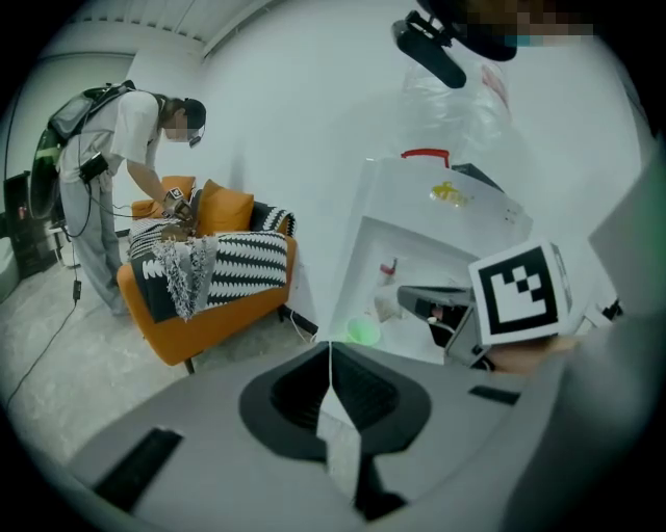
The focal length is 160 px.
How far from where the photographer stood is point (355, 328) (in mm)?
321

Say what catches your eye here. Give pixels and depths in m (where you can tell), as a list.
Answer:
- person (104,176)
- cup (362,330): 0.320 m
- orange sofa (207,315): 0.437 m

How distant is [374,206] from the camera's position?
0.778 ft

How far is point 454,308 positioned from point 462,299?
2.1 centimetres

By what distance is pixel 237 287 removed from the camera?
18.41 inches

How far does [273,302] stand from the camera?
2.548 feet

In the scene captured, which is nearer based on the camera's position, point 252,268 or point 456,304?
point 456,304

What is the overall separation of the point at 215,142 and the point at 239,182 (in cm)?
61.5

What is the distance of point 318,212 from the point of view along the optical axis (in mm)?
662

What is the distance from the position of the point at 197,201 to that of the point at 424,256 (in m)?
1.694

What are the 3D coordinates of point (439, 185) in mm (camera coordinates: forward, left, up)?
(184, -151, 116)

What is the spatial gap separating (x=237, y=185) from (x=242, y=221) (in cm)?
43.4

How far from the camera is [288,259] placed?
28.74 inches

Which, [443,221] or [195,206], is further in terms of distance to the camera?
[195,206]

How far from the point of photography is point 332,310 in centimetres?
33.1

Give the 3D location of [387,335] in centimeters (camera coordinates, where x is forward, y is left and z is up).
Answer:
(31.6, -11.9, -15.1)

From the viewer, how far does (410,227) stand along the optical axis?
21.9 centimetres

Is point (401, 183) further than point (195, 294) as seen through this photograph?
No
